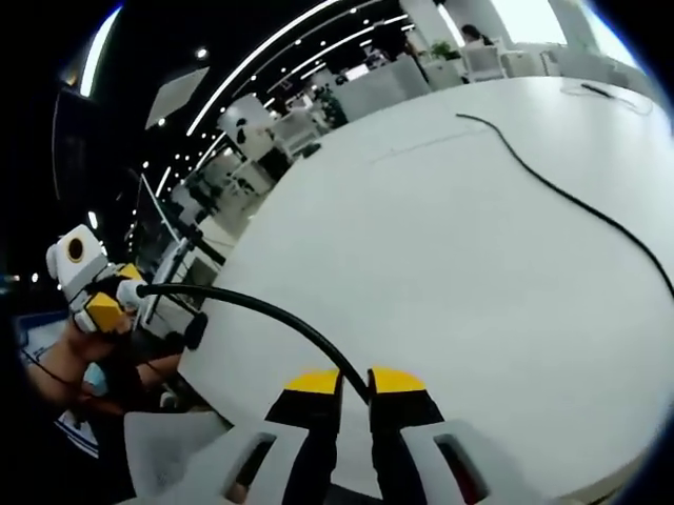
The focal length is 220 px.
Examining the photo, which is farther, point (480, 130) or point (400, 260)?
point (480, 130)

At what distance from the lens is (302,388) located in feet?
0.253

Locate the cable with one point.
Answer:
(252, 307)

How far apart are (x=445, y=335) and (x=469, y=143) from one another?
0.374m

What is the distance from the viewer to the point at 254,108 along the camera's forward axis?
433.1 centimetres

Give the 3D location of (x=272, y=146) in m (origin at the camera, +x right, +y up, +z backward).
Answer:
(-1.139, 1.754, -2.955)

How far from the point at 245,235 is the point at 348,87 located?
0.884 meters

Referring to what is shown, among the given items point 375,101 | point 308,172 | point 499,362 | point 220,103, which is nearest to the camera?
point 499,362

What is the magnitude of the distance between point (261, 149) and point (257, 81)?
319.7cm

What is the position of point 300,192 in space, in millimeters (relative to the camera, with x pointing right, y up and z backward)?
(-135, 203, -621)

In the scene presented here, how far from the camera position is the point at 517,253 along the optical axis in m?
0.183

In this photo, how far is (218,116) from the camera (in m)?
4.095

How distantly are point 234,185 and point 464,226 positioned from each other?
4861 millimetres

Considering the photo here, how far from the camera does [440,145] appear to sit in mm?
394

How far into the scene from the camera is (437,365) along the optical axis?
16.7 cm

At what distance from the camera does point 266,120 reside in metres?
4.535

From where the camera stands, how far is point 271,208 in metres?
0.678

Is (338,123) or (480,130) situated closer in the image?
(480,130)
